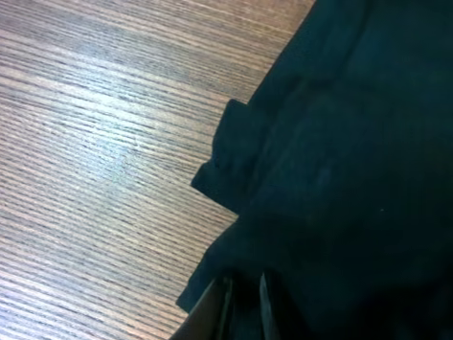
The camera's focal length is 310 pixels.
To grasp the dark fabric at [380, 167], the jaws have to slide right.
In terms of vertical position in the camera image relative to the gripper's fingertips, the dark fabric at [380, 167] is further up.
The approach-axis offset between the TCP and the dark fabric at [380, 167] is 2 inches.
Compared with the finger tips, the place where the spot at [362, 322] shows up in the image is lower.
